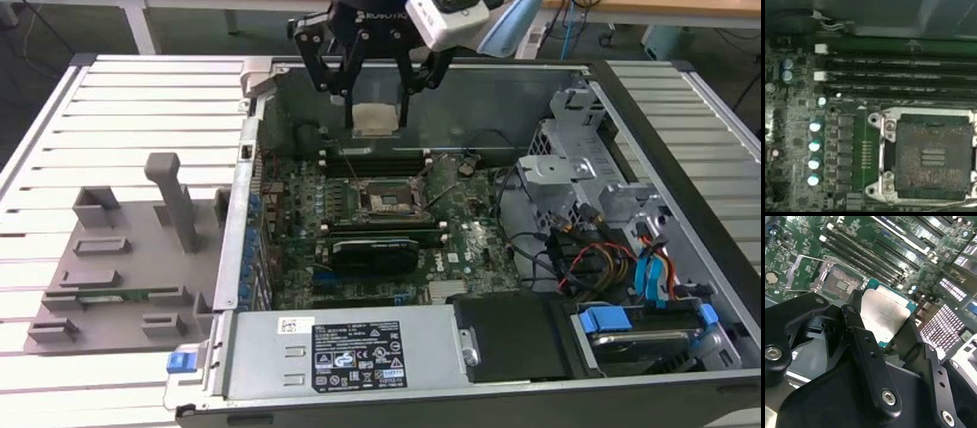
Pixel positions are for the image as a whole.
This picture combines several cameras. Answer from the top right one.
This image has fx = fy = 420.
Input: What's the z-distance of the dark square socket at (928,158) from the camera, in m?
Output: Approx. 0.33 m
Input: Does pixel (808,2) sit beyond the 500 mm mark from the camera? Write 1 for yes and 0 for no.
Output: 0
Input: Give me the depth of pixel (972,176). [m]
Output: Approx. 0.32 m
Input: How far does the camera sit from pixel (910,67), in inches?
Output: Approx. 13 in
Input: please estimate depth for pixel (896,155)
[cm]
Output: Approx. 33 cm
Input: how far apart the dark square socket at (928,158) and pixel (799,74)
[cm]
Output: Approx. 12 cm
